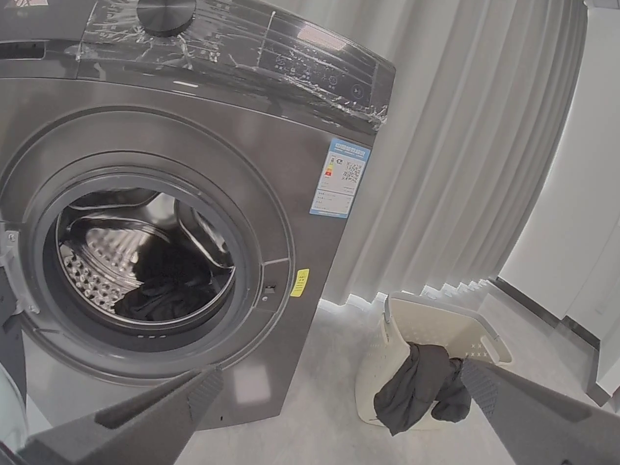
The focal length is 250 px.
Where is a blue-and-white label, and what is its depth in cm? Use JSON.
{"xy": [345, 164], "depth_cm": 34.8}
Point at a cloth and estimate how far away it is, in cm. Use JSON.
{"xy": [427, 378], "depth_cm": 49.9}
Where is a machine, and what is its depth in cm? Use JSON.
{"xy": [158, 145], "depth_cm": 23.9}
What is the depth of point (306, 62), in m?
0.26
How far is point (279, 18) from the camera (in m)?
0.23
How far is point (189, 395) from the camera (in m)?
0.07
